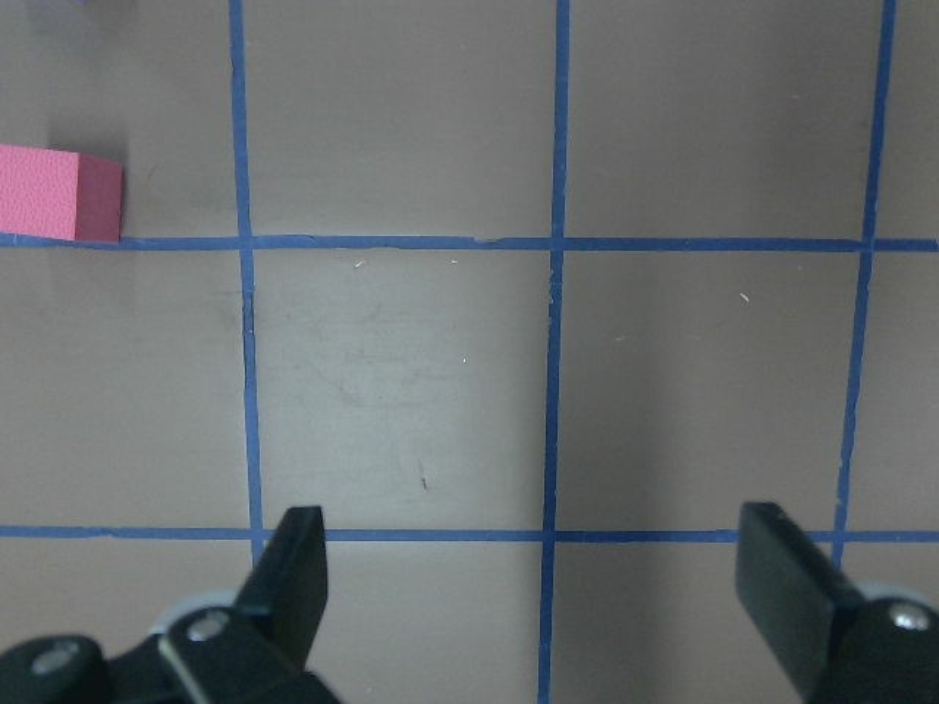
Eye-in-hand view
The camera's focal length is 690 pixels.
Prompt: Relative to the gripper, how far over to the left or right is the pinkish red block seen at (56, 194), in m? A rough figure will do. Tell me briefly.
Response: Something like 0.31 meters left.

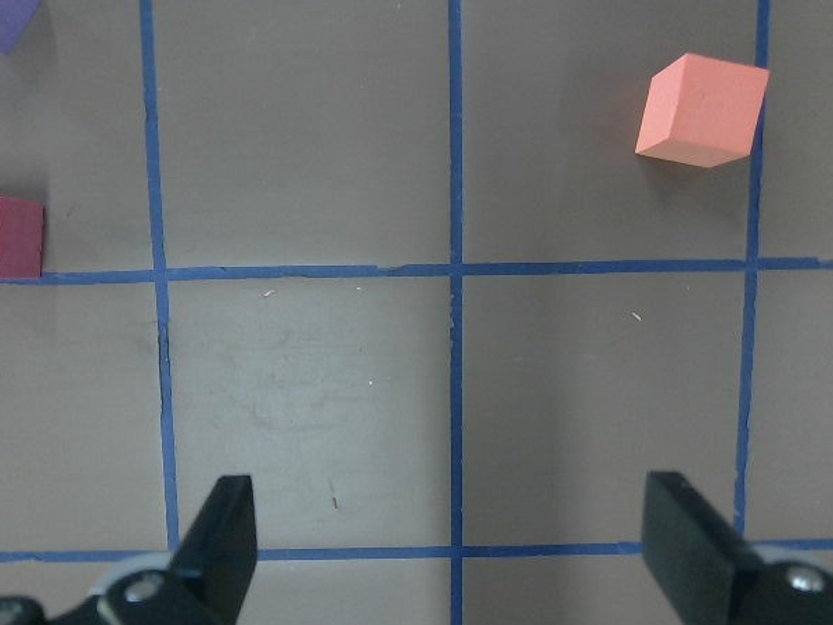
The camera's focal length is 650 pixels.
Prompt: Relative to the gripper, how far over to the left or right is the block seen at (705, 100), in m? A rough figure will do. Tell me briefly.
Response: Something like 0.19 meters right.

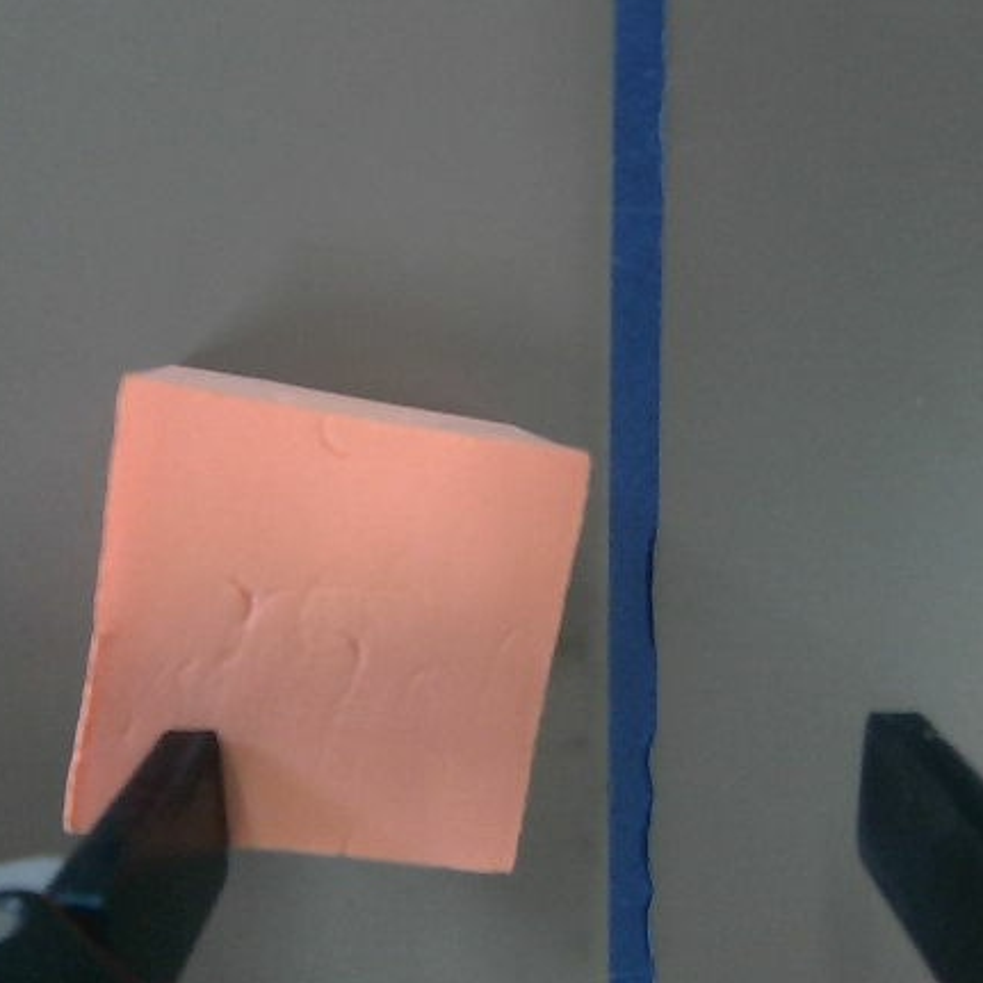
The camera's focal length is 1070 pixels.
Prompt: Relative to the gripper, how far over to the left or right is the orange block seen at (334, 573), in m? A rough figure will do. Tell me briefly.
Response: Something like 0.03 meters left.

